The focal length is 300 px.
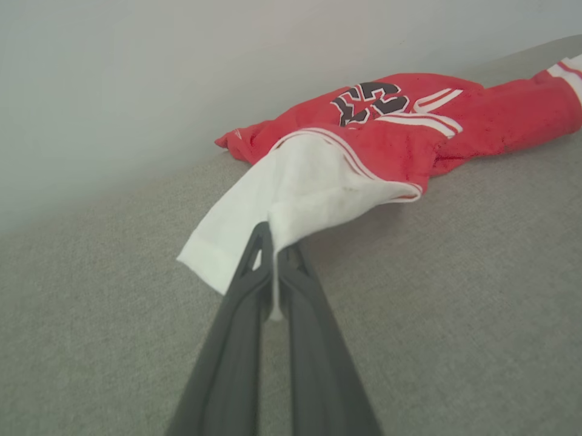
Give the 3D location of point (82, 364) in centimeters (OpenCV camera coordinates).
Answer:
(-14.0, 9.9, 19.4)

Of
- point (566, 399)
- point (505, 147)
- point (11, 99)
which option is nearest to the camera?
point (566, 399)

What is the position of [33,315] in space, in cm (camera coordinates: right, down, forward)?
(-20.2, 7.7, 22.4)

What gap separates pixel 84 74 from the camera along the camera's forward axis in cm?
34.6

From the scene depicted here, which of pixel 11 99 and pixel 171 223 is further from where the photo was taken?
pixel 11 99

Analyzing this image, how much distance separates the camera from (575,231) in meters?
0.23

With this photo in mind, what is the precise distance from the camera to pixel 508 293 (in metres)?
0.20

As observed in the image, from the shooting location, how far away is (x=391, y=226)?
24.6 cm

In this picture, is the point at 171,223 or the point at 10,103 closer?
the point at 171,223

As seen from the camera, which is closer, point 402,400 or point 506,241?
point 402,400

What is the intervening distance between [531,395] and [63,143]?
0.54 meters

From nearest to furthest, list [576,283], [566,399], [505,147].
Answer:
[566,399], [576,283], [505,147]

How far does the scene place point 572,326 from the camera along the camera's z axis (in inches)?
7.11

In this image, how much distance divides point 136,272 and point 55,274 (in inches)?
3.12

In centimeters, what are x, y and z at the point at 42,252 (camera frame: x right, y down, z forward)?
(-23.9, 3.3, 27.5)

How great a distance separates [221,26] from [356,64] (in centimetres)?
21.7

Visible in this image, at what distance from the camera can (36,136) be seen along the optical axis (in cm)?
37.4

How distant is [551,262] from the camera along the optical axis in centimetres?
21.0

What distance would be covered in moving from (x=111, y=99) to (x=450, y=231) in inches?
16.69

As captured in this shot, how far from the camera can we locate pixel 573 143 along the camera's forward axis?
0.30m

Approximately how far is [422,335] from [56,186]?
0.51 metres

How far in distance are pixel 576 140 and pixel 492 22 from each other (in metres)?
0.33

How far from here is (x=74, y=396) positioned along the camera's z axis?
181 millimetres
